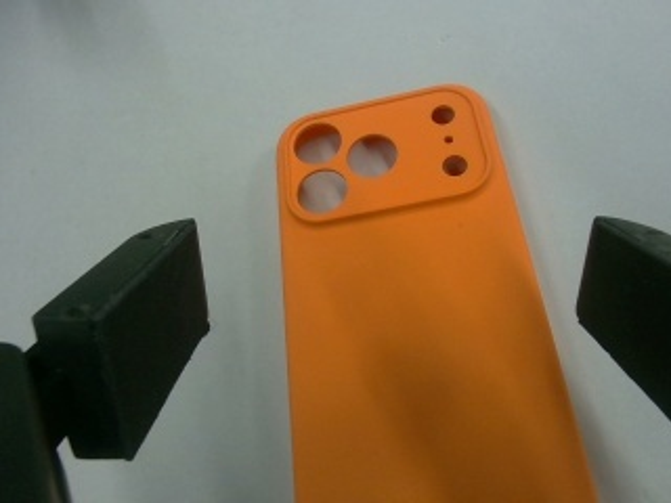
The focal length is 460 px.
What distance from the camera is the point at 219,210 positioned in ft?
0.568

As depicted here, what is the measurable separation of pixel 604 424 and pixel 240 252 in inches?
4.89

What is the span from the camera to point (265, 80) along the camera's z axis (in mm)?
193

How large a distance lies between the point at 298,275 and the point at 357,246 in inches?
0.80

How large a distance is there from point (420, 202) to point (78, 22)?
0.695 feet

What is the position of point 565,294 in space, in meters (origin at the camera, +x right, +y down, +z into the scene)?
(0.068, 0.013, 0.132)

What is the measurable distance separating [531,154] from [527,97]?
24 millimetres

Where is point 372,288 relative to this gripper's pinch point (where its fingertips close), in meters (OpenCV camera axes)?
(-0.004, 0.004, 0.023)

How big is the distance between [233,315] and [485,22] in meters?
0.148

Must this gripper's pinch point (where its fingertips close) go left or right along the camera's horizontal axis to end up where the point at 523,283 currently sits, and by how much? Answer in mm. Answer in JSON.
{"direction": "right", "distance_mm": 38}

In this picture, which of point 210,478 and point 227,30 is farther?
point 227,30

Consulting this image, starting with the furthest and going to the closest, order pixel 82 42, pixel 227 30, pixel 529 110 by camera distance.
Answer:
pixel 82 42 > pixel 227 30 > pixel 529 110

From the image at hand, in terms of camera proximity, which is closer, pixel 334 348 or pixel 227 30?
pixel 334 348

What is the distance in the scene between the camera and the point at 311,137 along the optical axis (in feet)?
0.537

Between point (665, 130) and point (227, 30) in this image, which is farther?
point (227, 30)

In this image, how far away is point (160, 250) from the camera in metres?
0.071

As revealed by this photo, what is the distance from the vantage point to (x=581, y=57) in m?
0.161

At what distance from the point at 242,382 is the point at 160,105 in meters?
0.128

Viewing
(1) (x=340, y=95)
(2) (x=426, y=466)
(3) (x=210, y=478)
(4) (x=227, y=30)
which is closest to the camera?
(2) (x=426, y=466)

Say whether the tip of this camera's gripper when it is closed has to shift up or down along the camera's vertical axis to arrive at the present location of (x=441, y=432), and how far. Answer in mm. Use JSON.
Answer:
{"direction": "down", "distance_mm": 40}

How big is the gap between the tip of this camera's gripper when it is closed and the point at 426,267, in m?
0.024

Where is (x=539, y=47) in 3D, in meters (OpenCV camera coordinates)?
(0.077, -0.077, 0.167)

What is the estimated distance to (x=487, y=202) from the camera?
0.136 m

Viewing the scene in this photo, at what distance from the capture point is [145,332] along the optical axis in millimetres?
64

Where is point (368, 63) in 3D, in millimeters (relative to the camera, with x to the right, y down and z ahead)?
(13, -76, 183)

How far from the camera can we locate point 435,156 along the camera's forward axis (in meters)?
0.145

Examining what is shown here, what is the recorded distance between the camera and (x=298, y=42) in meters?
0.197
